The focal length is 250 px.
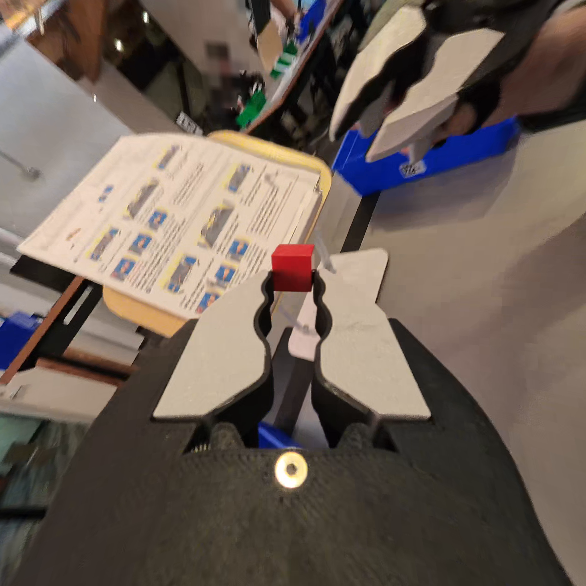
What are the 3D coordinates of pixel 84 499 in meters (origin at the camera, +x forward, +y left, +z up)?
(0.048, 0.040, -0.039)

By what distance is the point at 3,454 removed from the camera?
4.407m

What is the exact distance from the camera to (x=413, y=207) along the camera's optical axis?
472mm

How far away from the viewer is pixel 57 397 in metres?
3.006

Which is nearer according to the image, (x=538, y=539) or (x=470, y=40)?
(x=538, y=539)

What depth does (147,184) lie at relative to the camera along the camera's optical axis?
0.409 meters

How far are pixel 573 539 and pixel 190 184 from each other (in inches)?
22.03

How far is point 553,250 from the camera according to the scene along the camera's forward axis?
0.293 metres

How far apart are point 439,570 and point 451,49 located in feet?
0.753

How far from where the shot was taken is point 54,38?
4.510m

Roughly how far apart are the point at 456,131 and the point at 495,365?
0.802 ft

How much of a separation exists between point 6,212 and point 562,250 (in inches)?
187.53

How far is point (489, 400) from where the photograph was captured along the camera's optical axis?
0.268 m

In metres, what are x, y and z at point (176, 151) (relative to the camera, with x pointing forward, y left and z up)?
(0.427, 0.195, 0.238)

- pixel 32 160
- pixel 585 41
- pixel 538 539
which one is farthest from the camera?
pixel 32 160

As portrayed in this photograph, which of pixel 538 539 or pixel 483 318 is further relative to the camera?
pixel 483 318

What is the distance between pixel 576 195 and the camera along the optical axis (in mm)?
304

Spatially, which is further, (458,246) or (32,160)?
(32,160)

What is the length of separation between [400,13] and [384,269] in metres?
0.322

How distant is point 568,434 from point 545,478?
43 mm

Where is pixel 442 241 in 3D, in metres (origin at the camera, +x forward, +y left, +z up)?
(0.396, -0.232, 0.080)

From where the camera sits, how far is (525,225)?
327 millimetres

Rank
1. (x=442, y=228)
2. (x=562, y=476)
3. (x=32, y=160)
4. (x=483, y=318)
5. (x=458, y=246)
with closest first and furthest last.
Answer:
1. (x=562, y=476)
2. (x=483, y=318)
3. (x=458, y=246)
4. (x=442, y=228)
5. (x=32, y=160)
